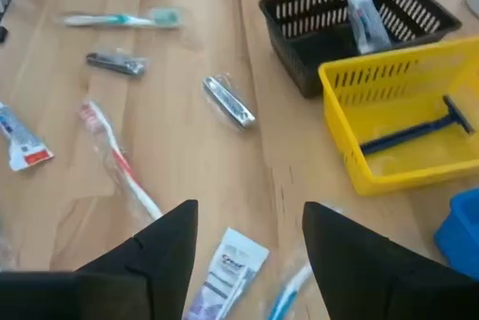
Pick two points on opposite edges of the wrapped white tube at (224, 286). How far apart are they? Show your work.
Real size: about 2.8 cm
Edges: (205, 277), (240, 294)
Apparent size = sqrt((240 - 205)^2 + (294 - 277)^2) = 39 px
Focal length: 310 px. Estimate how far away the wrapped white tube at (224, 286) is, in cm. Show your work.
Depth = focal length * real size / apparent size = 310 * 2.8 / 39 = 22.3 cm
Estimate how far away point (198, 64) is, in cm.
34.7
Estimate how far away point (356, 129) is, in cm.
28.5
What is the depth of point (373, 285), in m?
0.07
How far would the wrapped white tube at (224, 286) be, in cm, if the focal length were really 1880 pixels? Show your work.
Depth = focal length * real size / apparent size = 1880 * 2.8 / 39 = 135.0 cm
